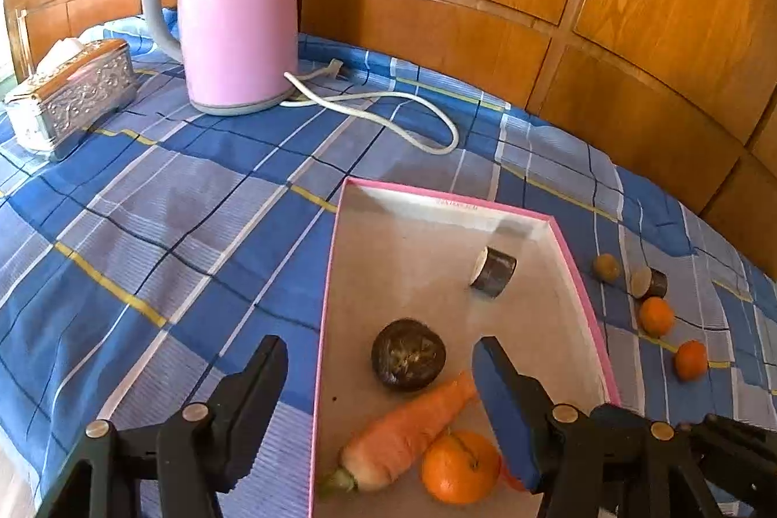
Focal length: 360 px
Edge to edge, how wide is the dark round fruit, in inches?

About 1.6 inches, judging by the image.

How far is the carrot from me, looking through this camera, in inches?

Looks like 6.0 inches.

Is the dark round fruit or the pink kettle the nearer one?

That would be the dark round fruit.

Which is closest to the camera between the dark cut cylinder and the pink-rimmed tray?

Should be the dark cut cylinder.

